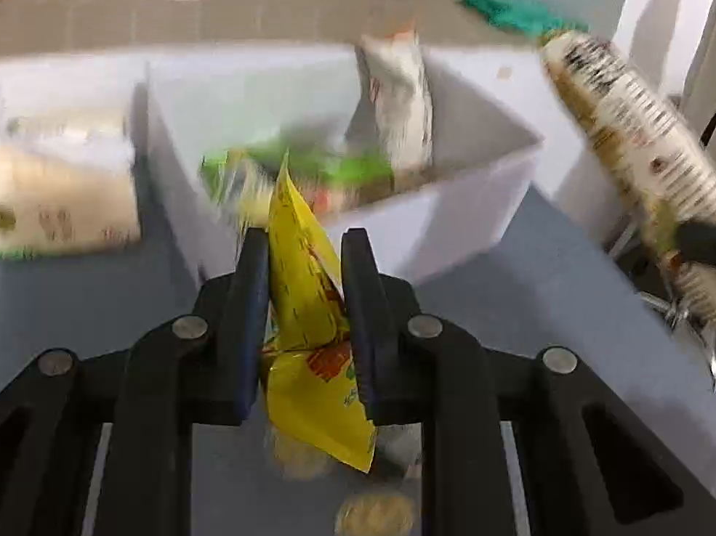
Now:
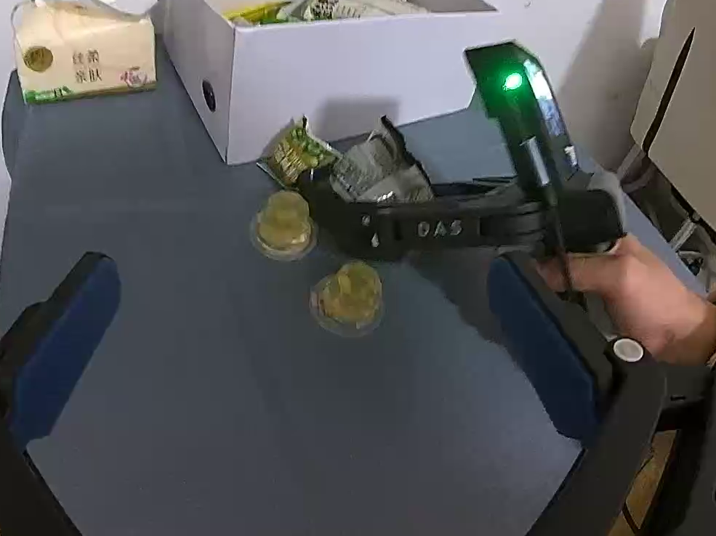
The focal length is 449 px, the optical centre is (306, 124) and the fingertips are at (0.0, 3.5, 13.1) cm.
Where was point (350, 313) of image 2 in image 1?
out of view
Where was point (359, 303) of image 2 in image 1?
[388, 531]
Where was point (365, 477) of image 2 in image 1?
out of view
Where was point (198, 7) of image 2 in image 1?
[183, 173]
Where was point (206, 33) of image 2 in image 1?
[194, 201]
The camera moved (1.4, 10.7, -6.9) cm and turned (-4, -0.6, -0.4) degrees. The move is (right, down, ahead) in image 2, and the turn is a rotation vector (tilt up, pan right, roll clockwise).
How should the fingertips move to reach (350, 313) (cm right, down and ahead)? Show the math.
Same point in image 1: out of view, so can't triangulate
Depth by eye ~ 25.4 cm
Right of the camera ~ 2.6 cm
Down from the camera ~ 11.4 cm
From the fingertips = (right, down, depth) - fingertips = (2.6, 11.4, 25.4) - (0.0, 3.5, 13.1) = (2.6, 7.9, 12.3) cm
Between the fingers? no
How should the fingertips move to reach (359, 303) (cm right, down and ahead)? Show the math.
Same point in image 1: (388, 531)
Lens distortion: too large to triangulate
Depth by eye ~ 25.6 cm
Right of the camera ~ 3.2 cm
Down from the camera ~ 10.8 cm
From the fingertips = (right, down, depth) - fingertips = (3.2, 10.8, 25.6) - (0.0, 3.5, 13.1) = (3.2, 7.3, 12.5) cm
Between the fingers? no
